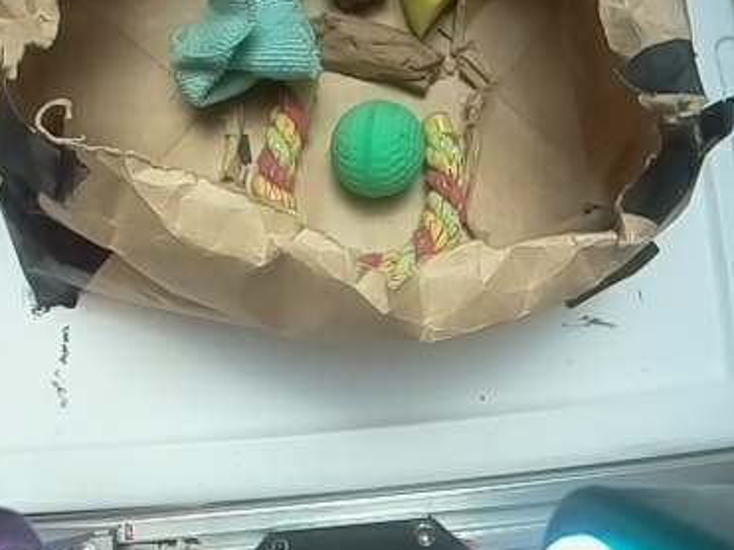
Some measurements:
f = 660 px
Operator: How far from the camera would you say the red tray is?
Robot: The camera can't see the red tray from here.
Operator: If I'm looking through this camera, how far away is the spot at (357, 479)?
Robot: About 10.8 inches from the camera.
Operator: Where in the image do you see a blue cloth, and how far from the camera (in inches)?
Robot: (240, 8), 10.3 inches
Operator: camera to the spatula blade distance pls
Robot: The camera can't see the spatula blade from here.
